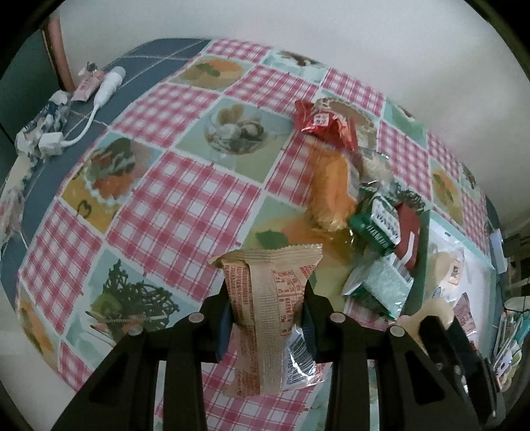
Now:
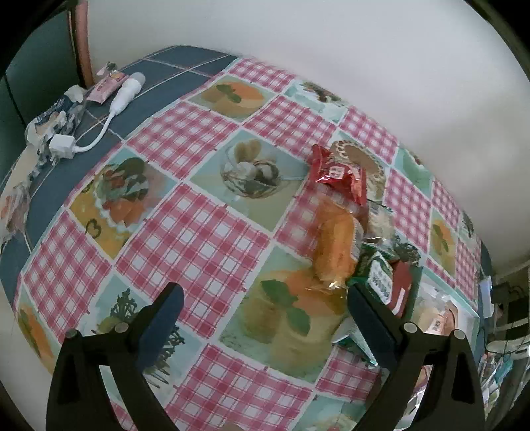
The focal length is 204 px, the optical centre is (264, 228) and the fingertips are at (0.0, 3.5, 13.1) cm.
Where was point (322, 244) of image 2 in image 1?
[317, 188]
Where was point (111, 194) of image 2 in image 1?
[100, 174]
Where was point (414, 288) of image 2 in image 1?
[424, 233]
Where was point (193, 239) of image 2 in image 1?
[181, 200]
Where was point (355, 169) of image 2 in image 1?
[341, 117]
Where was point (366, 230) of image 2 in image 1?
[362, 174]
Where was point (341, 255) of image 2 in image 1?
[337, 193]
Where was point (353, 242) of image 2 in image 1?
[349, 181]
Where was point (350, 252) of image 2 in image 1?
[347, 191]
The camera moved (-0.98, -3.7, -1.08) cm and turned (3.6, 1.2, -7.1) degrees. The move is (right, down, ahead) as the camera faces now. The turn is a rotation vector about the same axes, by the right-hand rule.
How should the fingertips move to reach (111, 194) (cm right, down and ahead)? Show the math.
Same point in image 1: (100, 174)
Lens distortion: too large to triangulate
Estimated depth ≈ 19.0 cm
Right of the camera ≈ -18.1 cm
Down from the camera ≈ -4.0 cm
Offset = (right, down, depth) − fingertips = (-18.1, -4.0, 19.0) − (0.0, 3.5, 13.1) = (-18.1, -7.5, 5.9) cm
Would closing now pinch that exact spot? no
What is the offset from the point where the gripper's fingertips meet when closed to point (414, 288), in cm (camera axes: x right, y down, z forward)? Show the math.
Same point in image 1: (424, 233)
Lens distortion: too large to triangulate
Estimated depth ≈ 20.1 cm
Right of the camera ≈ 19.4 cm
Down from the camera ≈ 7.7 cm
Offset = (right, down, depth) − fingertips = (19.4, 7.7, 20.1) − (0.0, 3.5, 13.1) = (19.4, 4.2, 7.0) cm
Would closing now pinch that exact spot? no
